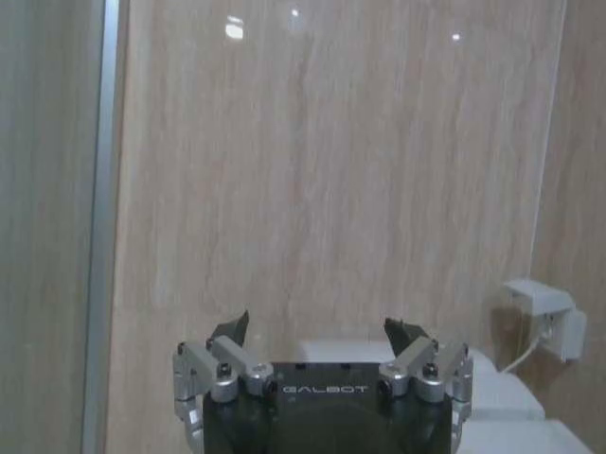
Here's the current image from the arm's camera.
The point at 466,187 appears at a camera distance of 0.80 metres.
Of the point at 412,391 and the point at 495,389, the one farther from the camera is the point at 495,389.
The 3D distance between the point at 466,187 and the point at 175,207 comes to 0.71 metres.
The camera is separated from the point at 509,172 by 0.84 metres.
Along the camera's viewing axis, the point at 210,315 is 0.67 metres out.
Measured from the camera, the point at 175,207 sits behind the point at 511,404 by 0.12 metres.
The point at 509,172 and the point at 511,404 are 0.51 metres apart.
